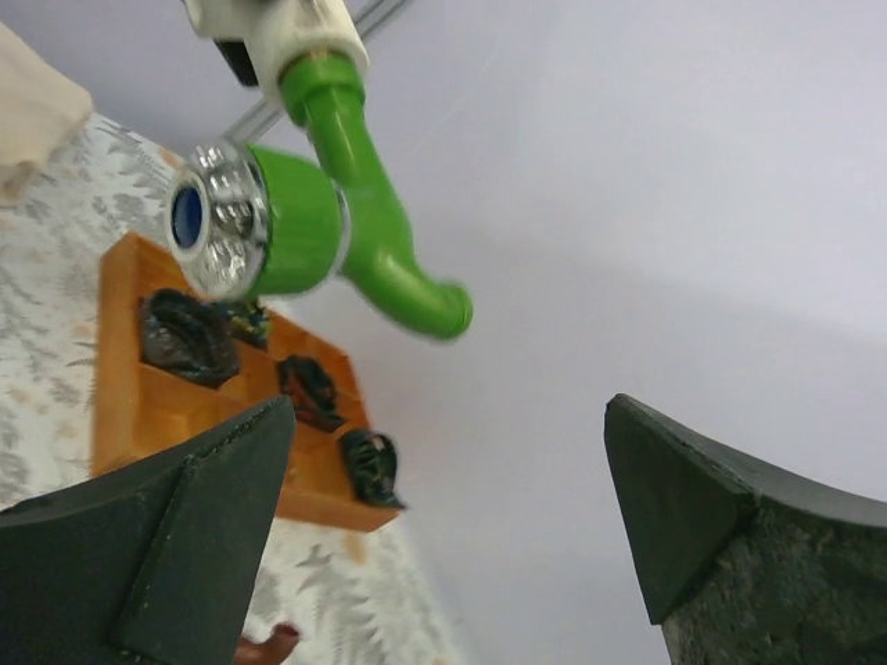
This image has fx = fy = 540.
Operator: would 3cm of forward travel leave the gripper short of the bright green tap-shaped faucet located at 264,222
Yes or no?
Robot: No.
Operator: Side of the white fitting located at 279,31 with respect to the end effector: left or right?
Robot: left
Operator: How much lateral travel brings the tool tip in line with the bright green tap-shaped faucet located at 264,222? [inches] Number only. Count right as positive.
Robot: -1.6
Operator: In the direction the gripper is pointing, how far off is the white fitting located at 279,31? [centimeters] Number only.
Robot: 9.7
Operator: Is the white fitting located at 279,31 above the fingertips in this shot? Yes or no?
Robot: Yes.
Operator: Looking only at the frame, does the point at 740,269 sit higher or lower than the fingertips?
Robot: Higher.
